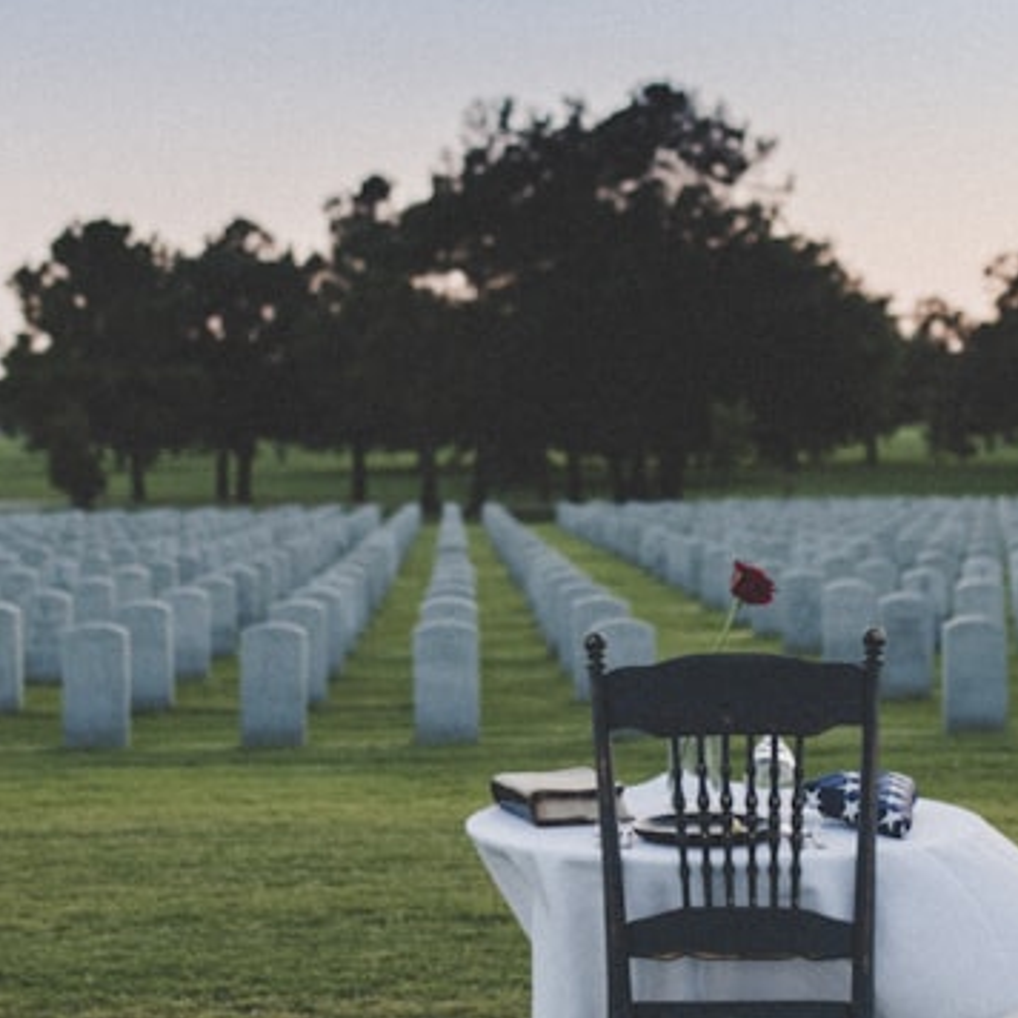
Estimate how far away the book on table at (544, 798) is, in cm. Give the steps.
Edges: (492, 801), (599, 796)
True size ~ 24.6 cm
Size in pixels = sqrt((599 - 492)**2 + (801 - 796)**2) = 107 px
Focal length ~ 2320 px
Distance = focal length * true size / size in pixels = 2320 * 24.6 / 107 = 533.4 cm
